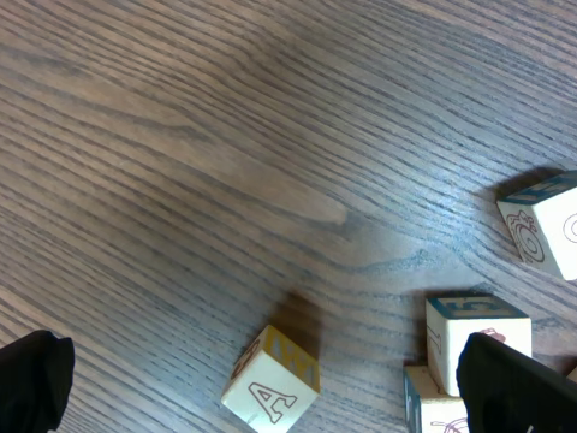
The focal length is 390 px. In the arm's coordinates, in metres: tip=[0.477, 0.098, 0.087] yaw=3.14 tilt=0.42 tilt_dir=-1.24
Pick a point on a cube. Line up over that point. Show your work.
Cube: pixel (570, 226)
Where the gripper would land: (276, 277)
Offset right in the image ≈ 0.107 m
Offset up in the image ≈ 0.028 m
Image right, in the arm's axes = (cos(yaw), sin(yaw)) = (cos(3.14), sin(3.14)) = (-1.000, 0.002)
Image up, in the arm's axes = (-sin(yaw), cos(yaw)) = (-0.002, -1.000)
Move = offset right · image right + offset up · image up = 0.107 · (-1.000, 0.002) + 0.028 · (-0.002, -1.000) = (-0.107, -0.028) m
Goal = tip + move = (0.477, 0.098) + (-0.107, -0.028) = (0.370, 0.070) m
Distance to move = √((-0.107)² + (-0.028)²) = 0.111 m
Lined up before the move (within 0.02 m)? 0.111 ≥ 0.02, so no
